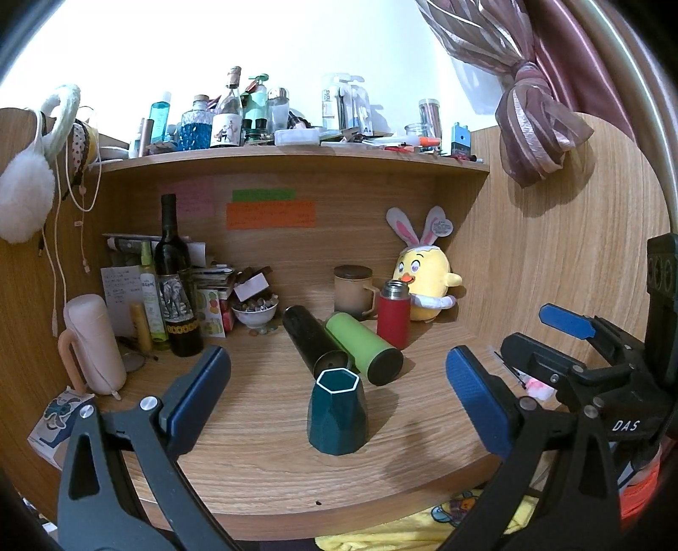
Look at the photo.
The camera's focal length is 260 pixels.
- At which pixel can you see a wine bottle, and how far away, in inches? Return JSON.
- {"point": [176, 288], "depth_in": 15.1}
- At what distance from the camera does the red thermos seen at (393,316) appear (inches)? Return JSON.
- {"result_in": 18.0}
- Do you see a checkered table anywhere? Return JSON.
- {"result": false}
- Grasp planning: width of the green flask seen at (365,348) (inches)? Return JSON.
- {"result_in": 2.2}
